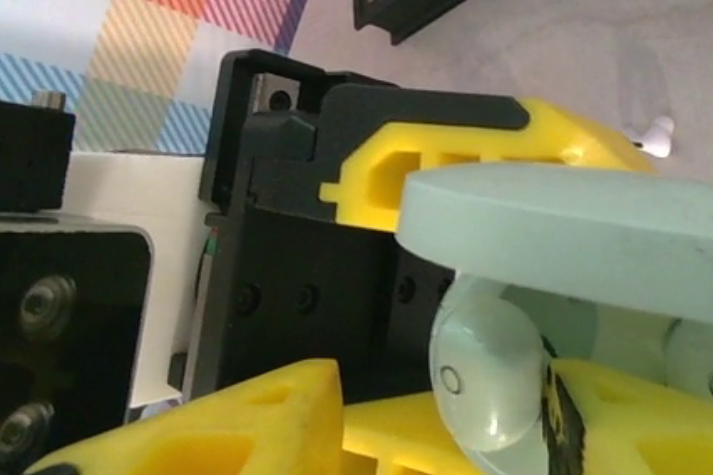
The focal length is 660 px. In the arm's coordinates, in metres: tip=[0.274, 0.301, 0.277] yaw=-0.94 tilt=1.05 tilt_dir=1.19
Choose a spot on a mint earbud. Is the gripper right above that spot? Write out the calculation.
Mint earbud: pixel (491, 387)
Spot straight below the gripper: (450, 394)
Error right in the image: about 0.006 m
Error up in the image: about 0.000 m
Image right, in the arm's axes = (cos(yaw), sin(yaw)) = (cos(-0.94), sin(-0.94)) = (0.590, -0.808)
Image up, in the arm's axes = (-sin(yaw), cos(yaw)) = (0.808, 0.590)
Move = error right * image right + error up * image up = 0.006 * (0.590, -0.808) + 0.000 * (0.808, 0.590) = (0.004, -0.005) m
Goal = tip + move = (0.274, 0.301) + (0.004, -0.005) = (0.278, 0.296) m
Length of the move = sqrt(0.004^2 + (-0.005)^2) = 0.006 m
Lined up (within 0.02 m)? 0.006 < 0.02, so yes
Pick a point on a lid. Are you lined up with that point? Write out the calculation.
Lid: pixel (658, 253)
Spot straight below the gripper: (450, 394)
Error right in the image: about 0.042 m
Error up in the image: about 0.012 m
Image right, in the arm's axes = (cos(yaw), sin(yaw)) = (cos(-0.94), sin(-0.94)) = (0.590, -0.808)
Image up, in the arm's axes = (-sin(yaw), cos(yaw)) = (0.808, 0.590)
Move = error right * image right + error up * image up = 0.042 * (0.590, -0.808) + 0.012 * (0.808, 0.590) = (0.034, -0.027) m
Goal = tip + move = (0.274, 0.301) + (0.034, -0.027) = (0.308, 0.274) m
Length of the move = sqrt(0.034^2 + (-0.027)^2) = 0.043 m
Lined up (within 0.02 m)? 0.043 >= 0.02, so no
